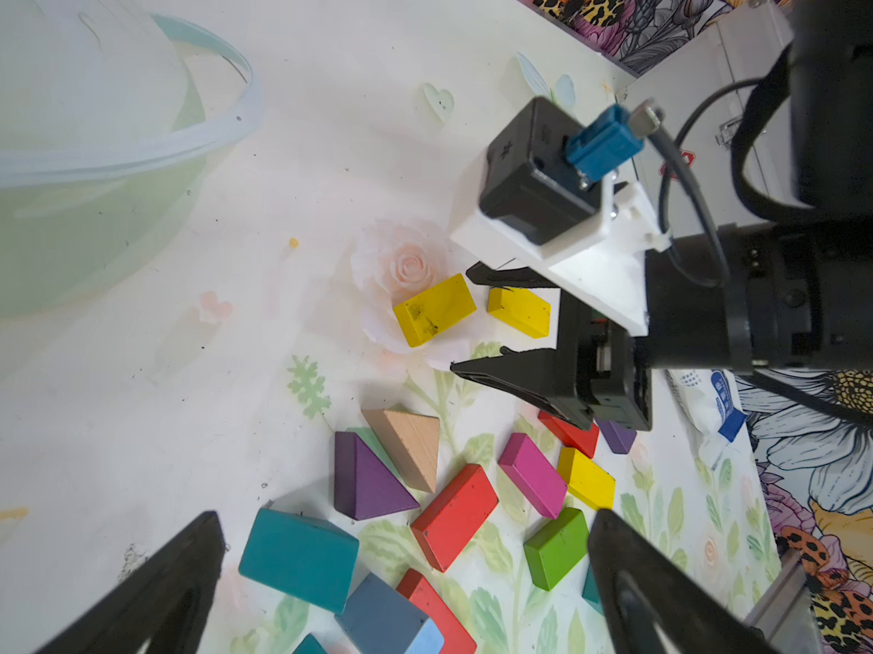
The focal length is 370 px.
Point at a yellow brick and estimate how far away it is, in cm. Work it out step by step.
Pixel: (435, 311)
Endpoints: (425, 291), (446, 329)
Size in the image = sqrt((446 - 425)**2 + (329 - 291)**2) = 43 px
True size ~ 3.0 cm
Depth = focal length * true size / size in the image = 370 * 3.0 / 43 = 25.8 cm
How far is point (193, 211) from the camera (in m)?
0.207
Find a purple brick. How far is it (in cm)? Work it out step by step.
Pixel: (528, 468)
Endpoints: (508, 444), (561, 508)
Size in the image = sqrt((561 - 508)**2 + (508 - 444)**2) = 83 px
True size ~ 6.6 cm
Depth = focal length * true size / size in the image = 370 * 6.6 / 83 = 29.4 cm
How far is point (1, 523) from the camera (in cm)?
14.7
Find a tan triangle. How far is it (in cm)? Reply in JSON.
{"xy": [409, 433], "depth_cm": 21.9}
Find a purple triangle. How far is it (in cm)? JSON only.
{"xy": [368, 491], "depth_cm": 19.9}
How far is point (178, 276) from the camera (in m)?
0.197
